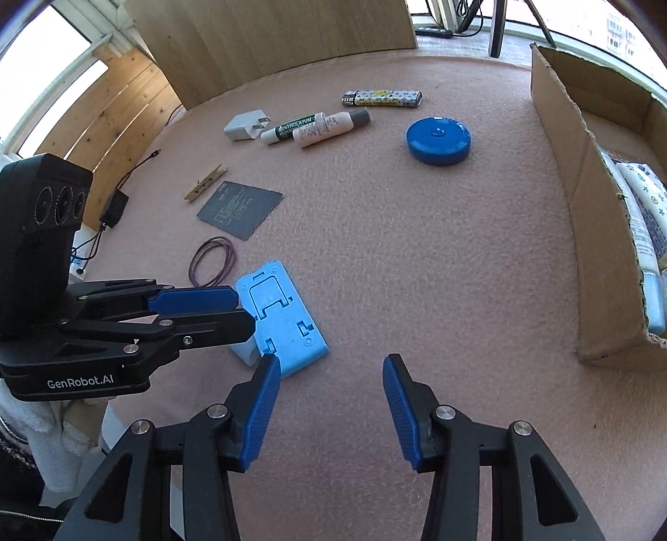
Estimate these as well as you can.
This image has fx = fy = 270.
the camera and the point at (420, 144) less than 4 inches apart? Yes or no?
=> No.
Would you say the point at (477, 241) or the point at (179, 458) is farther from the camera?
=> The point at (477, 241).
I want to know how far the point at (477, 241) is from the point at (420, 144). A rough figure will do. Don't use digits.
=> Three inches.
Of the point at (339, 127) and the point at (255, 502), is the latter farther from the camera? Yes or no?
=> No.
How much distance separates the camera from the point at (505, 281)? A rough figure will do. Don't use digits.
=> Five inches.
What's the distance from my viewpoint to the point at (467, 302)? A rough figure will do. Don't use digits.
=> Five inches.
